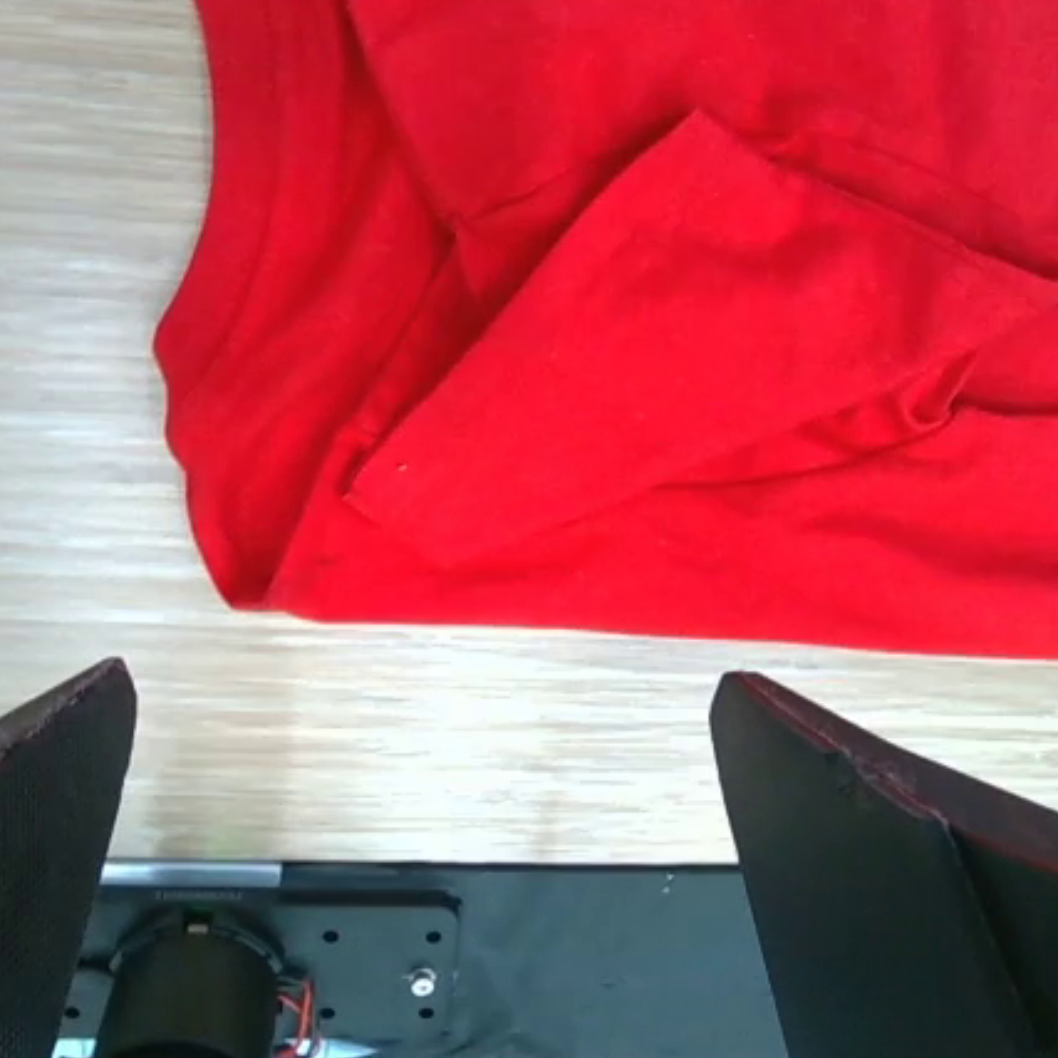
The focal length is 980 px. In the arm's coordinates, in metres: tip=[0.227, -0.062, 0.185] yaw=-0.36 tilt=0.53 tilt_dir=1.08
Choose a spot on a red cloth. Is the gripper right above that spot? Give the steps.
Red cloth: at (739, 301)
Going straight down, the gripper lands at: (395, 440)
Error right in the image ≈ 0.107 m
Error up in the image ≈ 0.042 m
Image right, in the arm's axes = (cos(yaw), sin(yaw)) = (cos(-0.36), sin(-0.36)) = (0.936, -0.352)
Image up, in the arm's axes = (-sin(yaw), cos(yaw)) = (0.352, 0.936)
Move = error right × image right + error up × image up = 0.107 × (0.936, -0.352) + 0.042 × (0.352, 0.936) = (0.115, 0.002) m
Goal = tip + move = (0.227, -0.062) + (0.115, 0.002) = (0.342, -0.060) m
Length of the move = √(0.115² + 0.002²) = 0.115 m
Lined up (within 0.02 m)? 0.115 ≥ 0.02, so no
